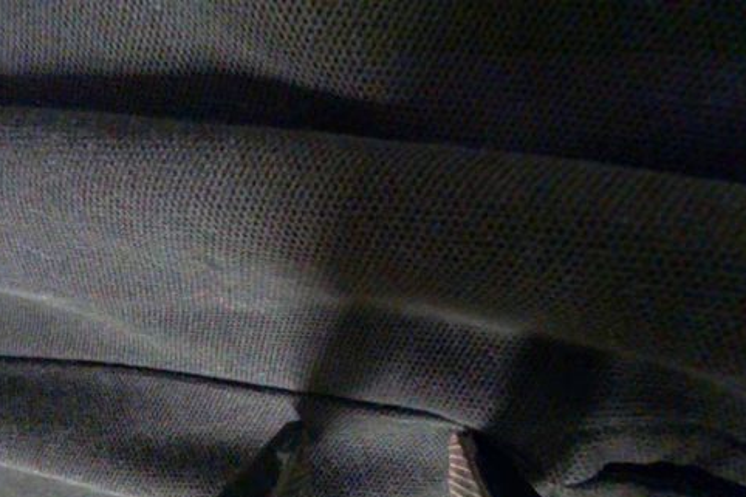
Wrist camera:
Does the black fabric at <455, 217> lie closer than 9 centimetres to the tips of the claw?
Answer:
Yes.
